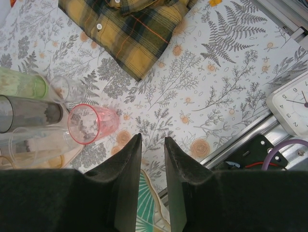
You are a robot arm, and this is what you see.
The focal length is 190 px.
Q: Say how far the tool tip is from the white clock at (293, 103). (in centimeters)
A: 28
